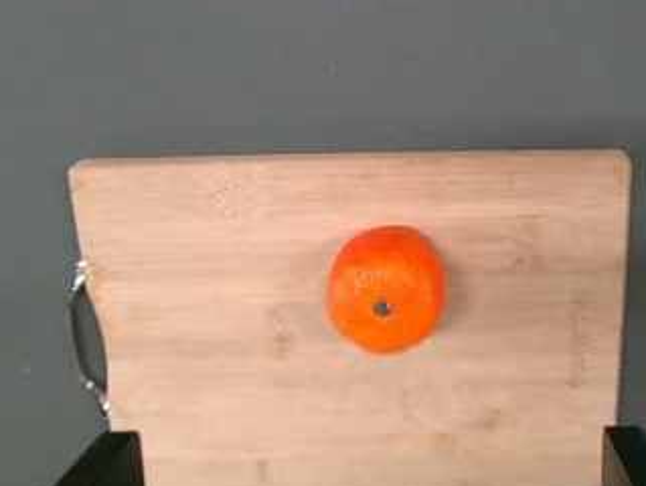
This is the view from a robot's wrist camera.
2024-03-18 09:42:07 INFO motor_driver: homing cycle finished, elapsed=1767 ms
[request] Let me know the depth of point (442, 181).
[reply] 0.458 m
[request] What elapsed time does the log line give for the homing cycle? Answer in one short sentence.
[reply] The homing cycle took 1767 ms.
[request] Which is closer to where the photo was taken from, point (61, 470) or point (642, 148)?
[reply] point (642, 148)
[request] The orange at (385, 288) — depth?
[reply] 0.425 m
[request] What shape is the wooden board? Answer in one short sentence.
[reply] The wooden board is roughly rectangular.
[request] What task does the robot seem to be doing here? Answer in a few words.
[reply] Picking up a fruit
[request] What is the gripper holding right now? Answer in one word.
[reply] Nothing
